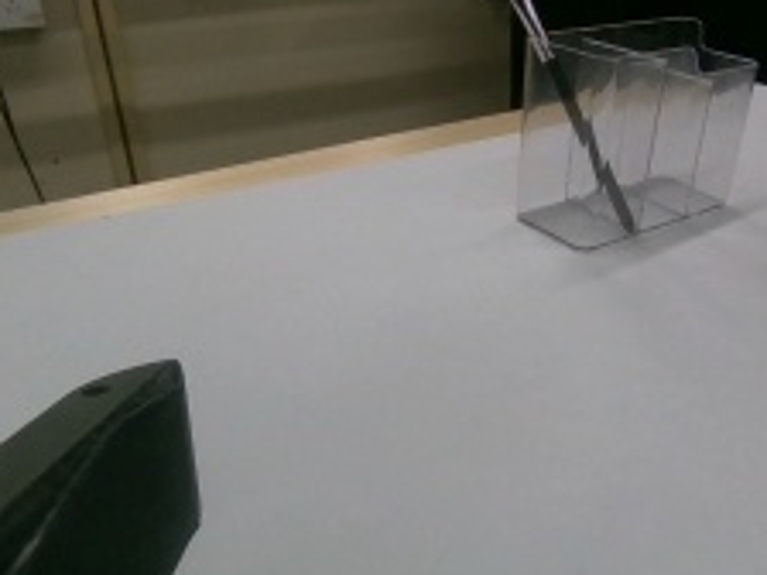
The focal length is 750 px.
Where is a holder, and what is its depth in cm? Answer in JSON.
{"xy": [665, 90], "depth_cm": 37.2}
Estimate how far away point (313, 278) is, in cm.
36.3
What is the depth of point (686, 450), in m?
0.27
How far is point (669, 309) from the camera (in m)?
0.35
